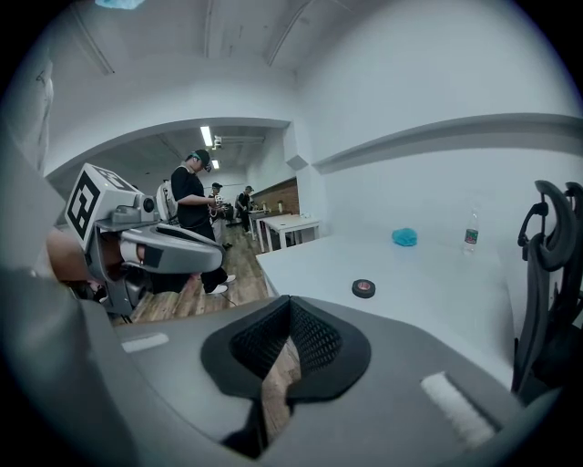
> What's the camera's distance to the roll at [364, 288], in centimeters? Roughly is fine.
37 centimeters
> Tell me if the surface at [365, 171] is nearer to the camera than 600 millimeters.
no
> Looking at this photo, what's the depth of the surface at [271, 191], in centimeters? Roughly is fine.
396 centimeters
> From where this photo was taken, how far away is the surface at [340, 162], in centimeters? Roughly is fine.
148 centimeters
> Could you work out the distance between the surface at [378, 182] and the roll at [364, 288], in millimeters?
1122 millimeters
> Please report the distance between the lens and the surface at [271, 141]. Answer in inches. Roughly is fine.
121 inches
